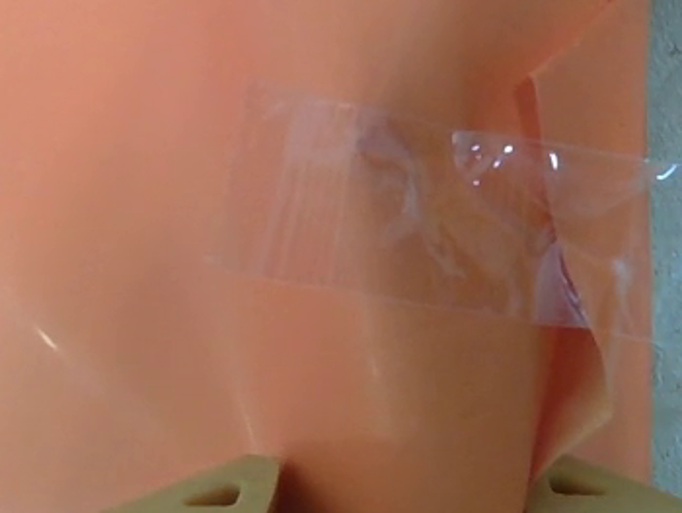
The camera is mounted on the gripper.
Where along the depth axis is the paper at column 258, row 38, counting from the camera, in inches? The depth is 3.6in.
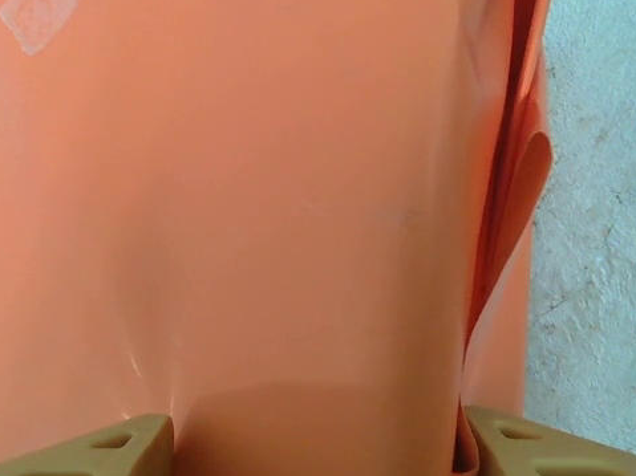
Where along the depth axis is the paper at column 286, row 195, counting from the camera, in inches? The depth is 3.4in.
